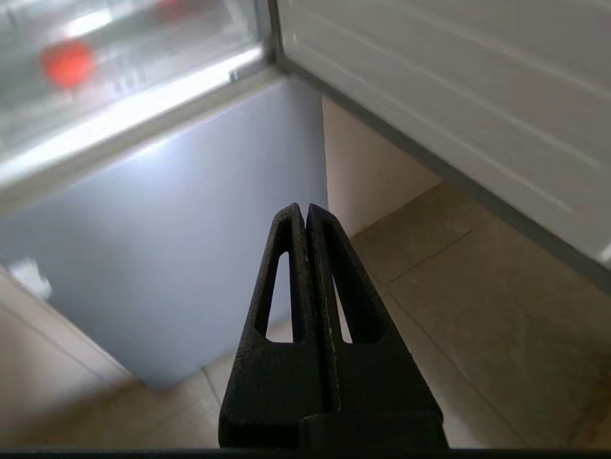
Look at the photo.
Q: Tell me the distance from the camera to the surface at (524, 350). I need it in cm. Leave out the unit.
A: 117.1
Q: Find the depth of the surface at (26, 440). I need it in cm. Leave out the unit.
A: 101.8
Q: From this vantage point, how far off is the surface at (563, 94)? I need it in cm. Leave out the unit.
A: 32.8
